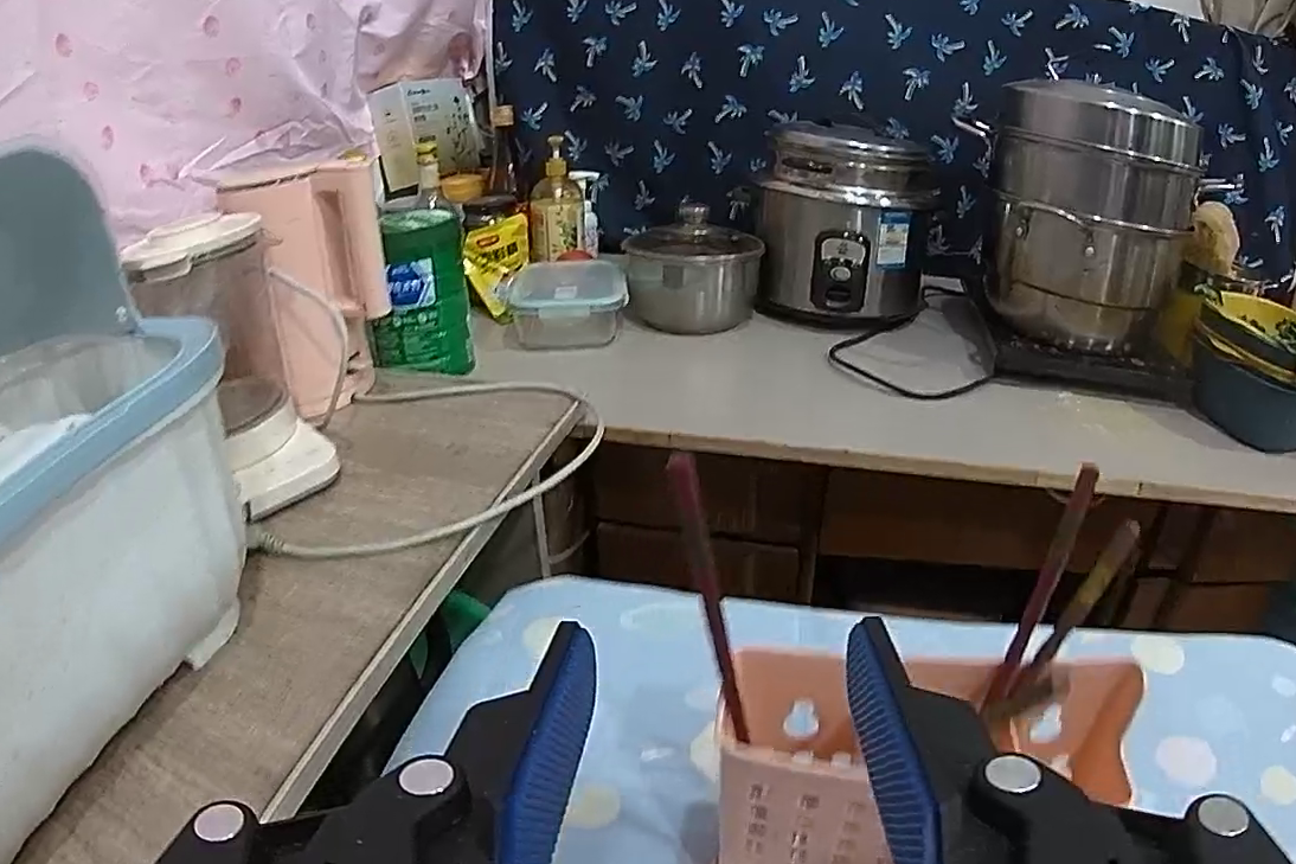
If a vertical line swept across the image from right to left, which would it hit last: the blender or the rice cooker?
the blender
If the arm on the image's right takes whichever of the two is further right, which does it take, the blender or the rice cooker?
the rice cooker
